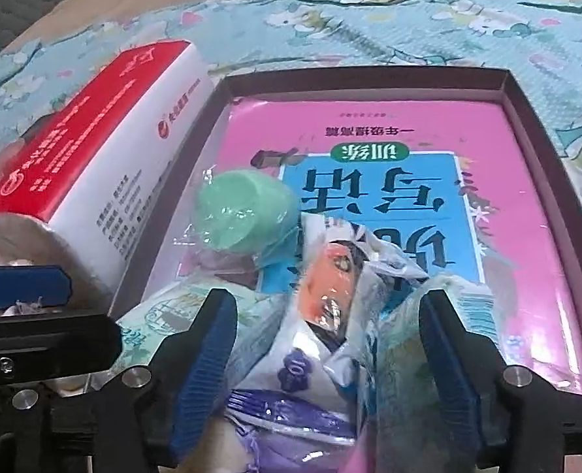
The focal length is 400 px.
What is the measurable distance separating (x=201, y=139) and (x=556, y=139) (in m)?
0.26

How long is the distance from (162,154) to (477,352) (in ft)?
0.67

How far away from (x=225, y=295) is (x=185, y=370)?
37mm

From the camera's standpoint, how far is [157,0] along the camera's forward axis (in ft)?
2.03

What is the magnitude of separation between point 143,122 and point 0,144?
33.7 centimetres

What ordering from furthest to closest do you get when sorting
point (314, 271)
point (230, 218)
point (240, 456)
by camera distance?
1. point (230, 218)
2. point (314, 271)
3. point (240, 456)

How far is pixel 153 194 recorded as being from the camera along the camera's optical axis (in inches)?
8.86

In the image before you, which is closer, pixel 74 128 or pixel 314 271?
pixel 314 271

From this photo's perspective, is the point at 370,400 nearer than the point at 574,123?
Yes

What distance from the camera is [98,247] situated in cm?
18.1

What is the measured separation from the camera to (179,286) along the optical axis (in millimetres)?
180

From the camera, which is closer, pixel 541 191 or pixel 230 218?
pixel 230 218

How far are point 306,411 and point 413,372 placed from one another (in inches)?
1.59

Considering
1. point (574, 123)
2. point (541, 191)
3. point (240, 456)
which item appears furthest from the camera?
point (574, 123)

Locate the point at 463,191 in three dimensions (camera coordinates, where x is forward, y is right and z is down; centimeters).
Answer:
(22.6, 10.3, -2.6)

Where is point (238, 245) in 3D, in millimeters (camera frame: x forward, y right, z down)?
(189, -25, 5)

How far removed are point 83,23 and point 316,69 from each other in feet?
2.07

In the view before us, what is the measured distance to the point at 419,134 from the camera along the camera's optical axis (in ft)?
0.86

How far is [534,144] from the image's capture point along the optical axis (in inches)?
8.65

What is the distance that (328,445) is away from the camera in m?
0.13

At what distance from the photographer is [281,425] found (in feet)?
0.43

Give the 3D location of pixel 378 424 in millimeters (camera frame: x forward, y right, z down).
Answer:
(130, 29, 67)

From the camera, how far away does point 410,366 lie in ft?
0.42
